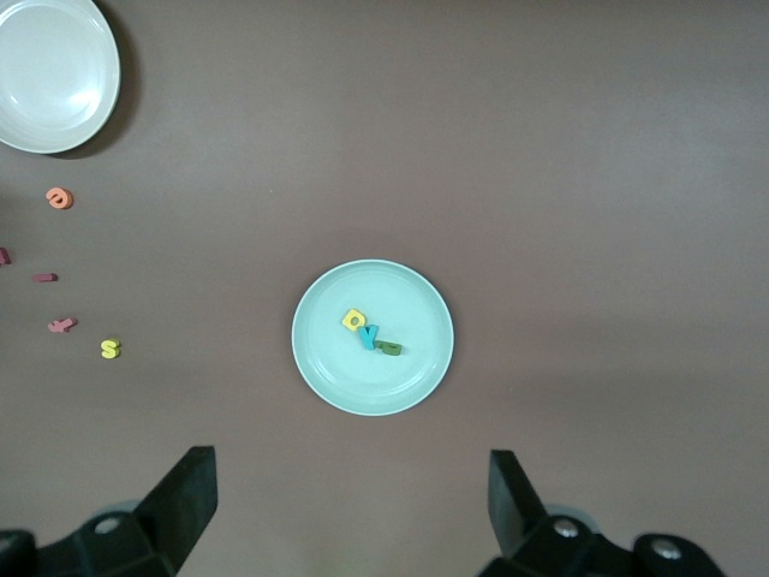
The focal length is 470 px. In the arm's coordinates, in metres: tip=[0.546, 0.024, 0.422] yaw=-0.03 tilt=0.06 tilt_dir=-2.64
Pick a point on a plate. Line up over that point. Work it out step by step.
Plate: at (373, 384)
Where the gripper would land: (391, 289)
Offset right in the picture ~ -0.026 m
Offset up in the picture ~ -0.124 m
Picture right, in the arm's axes = (cos(yaw), sin(yaw)) = (cos(-0.03), sin(-0.03)) = (1.000, -0.030)
Picture up, in the arm's axes = (-sin(yaw), cos(yaw)) = (0.030, 1.000)
Move = offset right * picture right + offset up * picture up = -0.026 * (1.000, -0.030) + (-0.124) * (0.030, 1.000) = (-0.030, -0.123) m
New position = tip + move = (0.546, 0.024) + (-0.030, -0.123) = (0.516, -0.099) m
Distance to move = sqrt((-0.030)**2 + (-0.123)**2) = 0.127 m
Lined up before the move (within 0.02 m)? 0.127 >= 0.02, so no
